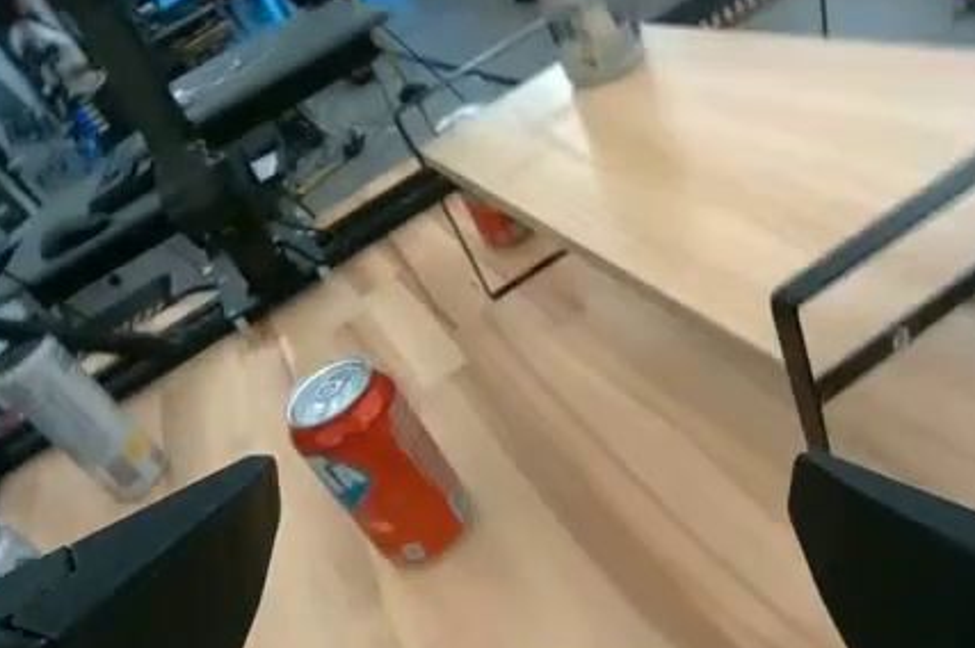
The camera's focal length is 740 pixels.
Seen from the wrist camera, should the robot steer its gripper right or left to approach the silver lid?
left
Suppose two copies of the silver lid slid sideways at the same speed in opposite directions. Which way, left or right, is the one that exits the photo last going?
right
